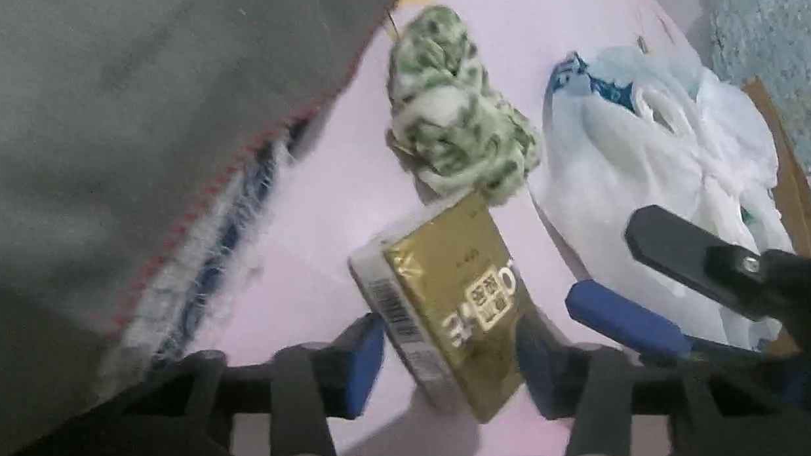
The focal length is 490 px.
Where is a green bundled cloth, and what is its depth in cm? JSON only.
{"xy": [470, 140], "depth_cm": 18.6}
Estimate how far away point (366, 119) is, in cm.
19.6
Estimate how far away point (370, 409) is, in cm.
15.5
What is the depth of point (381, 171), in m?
0.193
